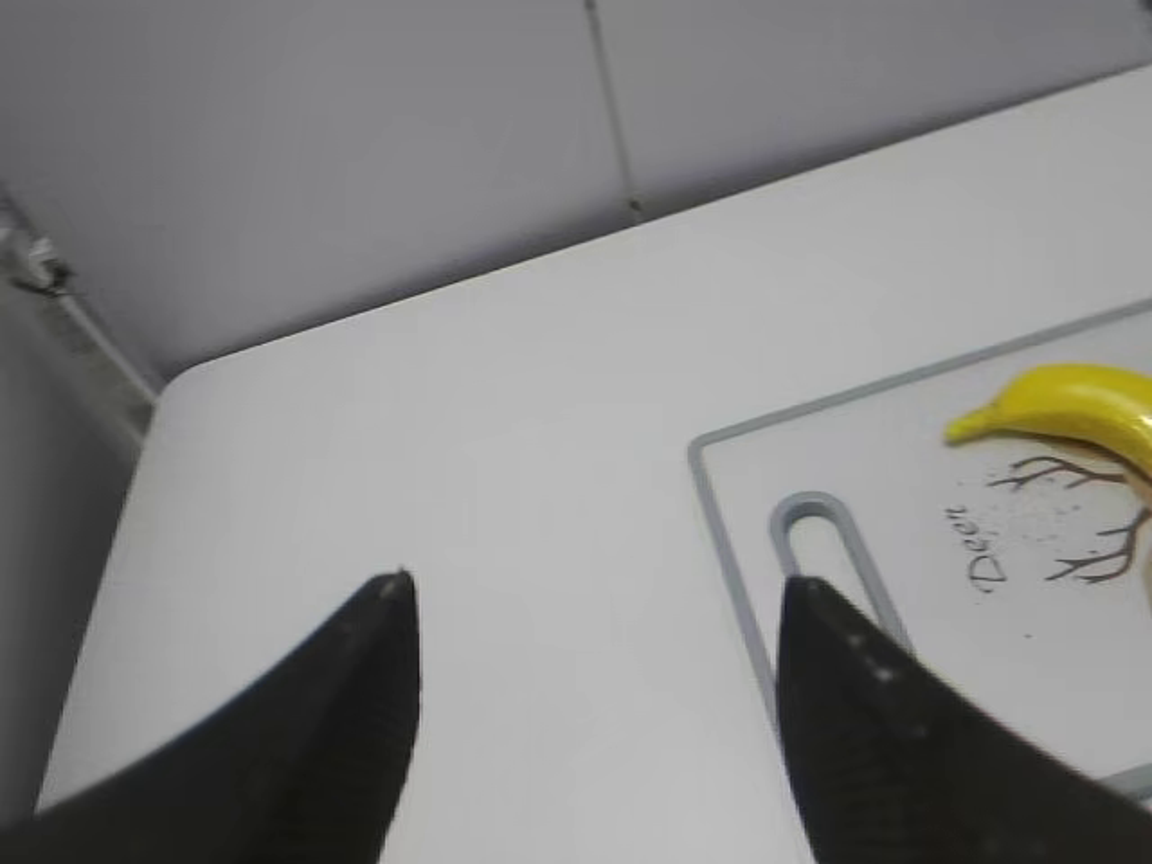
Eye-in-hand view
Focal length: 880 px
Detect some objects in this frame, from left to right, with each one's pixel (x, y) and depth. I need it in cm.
white cutting board: [1003, 571]; 39.7 cm
yellow banana: [1107, 407]; 40.9 cm

